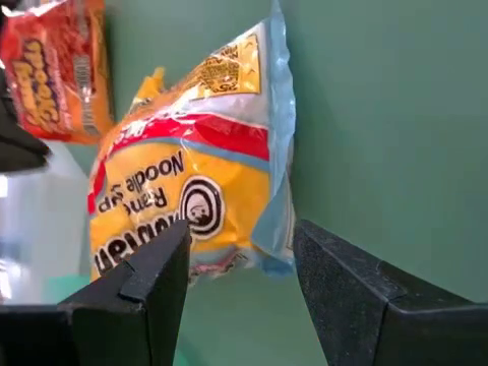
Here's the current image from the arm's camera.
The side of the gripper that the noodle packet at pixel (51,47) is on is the left.
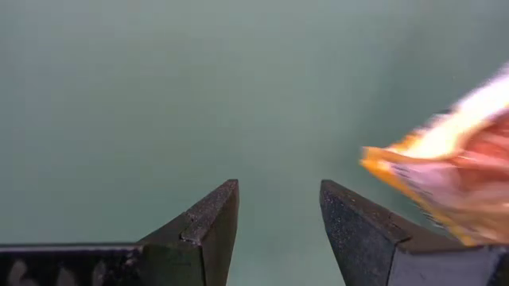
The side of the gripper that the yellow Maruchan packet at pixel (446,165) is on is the right.
